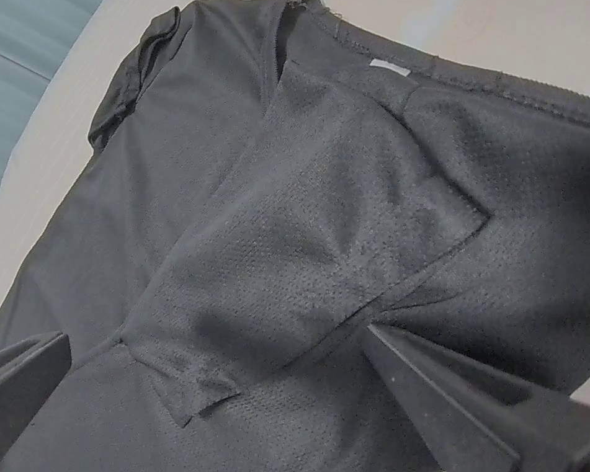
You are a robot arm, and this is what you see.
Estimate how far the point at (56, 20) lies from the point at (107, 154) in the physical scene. 147.2 centimetres
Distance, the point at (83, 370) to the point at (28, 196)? 55.5 centimetres
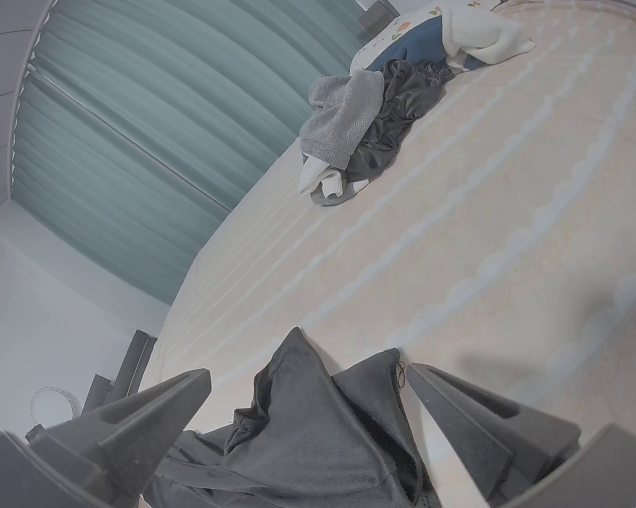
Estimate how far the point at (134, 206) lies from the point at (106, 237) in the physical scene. 58.4 centimetres
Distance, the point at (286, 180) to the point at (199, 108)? 110.6 centimetres
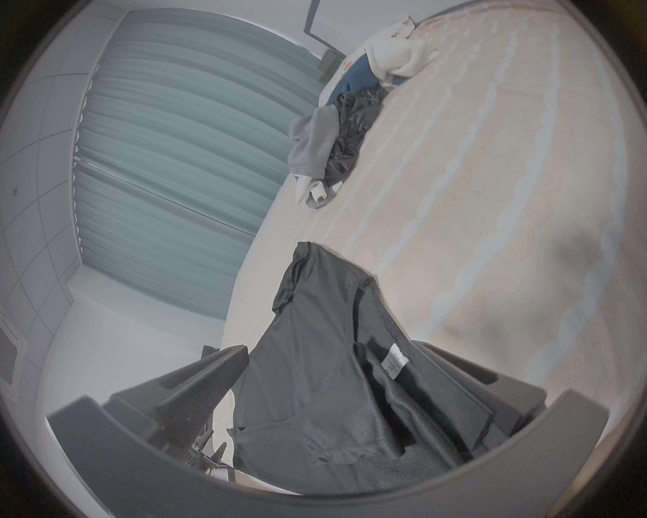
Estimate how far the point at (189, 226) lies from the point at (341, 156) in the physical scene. 183.5 centimetres
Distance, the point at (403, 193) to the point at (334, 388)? 23.6 centimetres
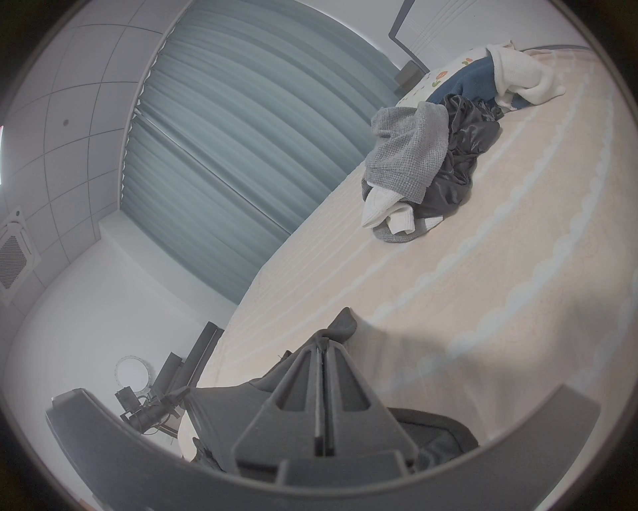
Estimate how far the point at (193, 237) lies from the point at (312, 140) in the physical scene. 178.2 centimetres
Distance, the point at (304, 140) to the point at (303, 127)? 10.2 centimetres
